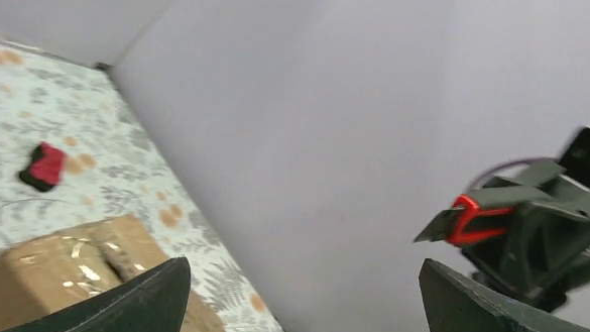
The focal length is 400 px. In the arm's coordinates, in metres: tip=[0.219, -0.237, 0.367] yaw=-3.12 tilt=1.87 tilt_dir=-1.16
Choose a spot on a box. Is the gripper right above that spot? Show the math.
Box: at (50, 272)
Spot straight below the gripper: below the image
Error right in the image ≈ -0.063 m
Error up in the image ≈ 0.052 m
Image right, in the arm's axes = (cos(yaw), sin(yaw)) = (cos(-3.12), sin(-3.12)) = (-1.000, -0.022)
Image up, in the arm's axes = (-sin(yaw), cos(yaw)) = (0.022, -1.000)
Move = error right × image right + error up × image up = -0.063 × (-1.000, -0.022) + 0.052 × (0.022, -1.000) = (0.064, -0.051) m
Target = tip + move = (0.219, -0.237) + (0.064, -0.051) = (0.283, -0.288) m
Distance to move = √(0.064² + (-0.051)²) = 0.082 m
Lined up (within 0.02 m)? 0.082 ≥ 0.02, so no
